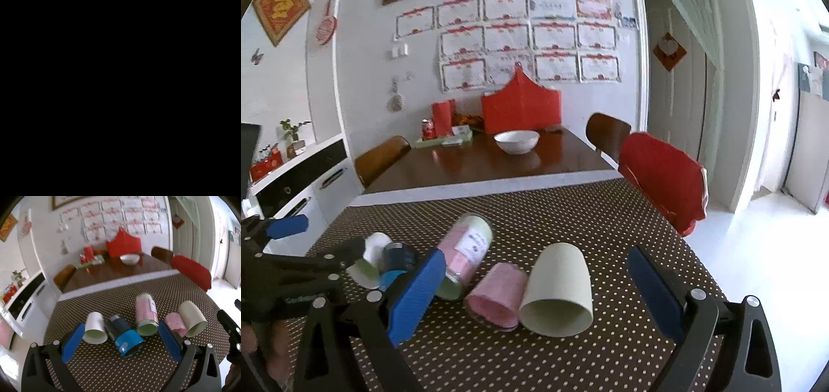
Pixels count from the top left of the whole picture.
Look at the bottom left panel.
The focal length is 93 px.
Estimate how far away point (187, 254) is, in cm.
143.6
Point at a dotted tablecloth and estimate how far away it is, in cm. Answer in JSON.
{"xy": [105, 369], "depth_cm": 18.1}
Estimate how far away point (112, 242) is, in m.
0.854
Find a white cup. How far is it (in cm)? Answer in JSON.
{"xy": [94, 329], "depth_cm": 21.2}
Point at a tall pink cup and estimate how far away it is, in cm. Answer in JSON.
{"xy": [146, 315], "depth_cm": 22.7}
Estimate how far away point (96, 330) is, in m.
0.241
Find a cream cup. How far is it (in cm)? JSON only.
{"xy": [191, 318], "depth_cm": 18.5}
